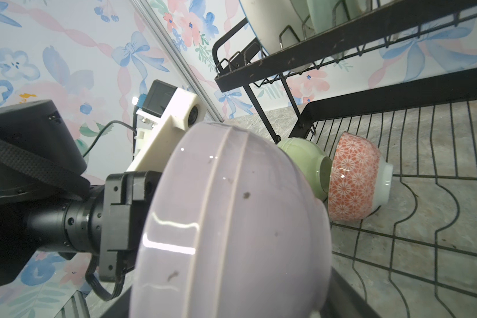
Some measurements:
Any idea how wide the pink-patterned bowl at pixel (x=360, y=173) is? Approximately 6.7 centimetres.
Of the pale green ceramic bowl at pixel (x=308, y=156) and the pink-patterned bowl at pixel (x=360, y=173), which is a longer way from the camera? The pale green ceramic bowl.
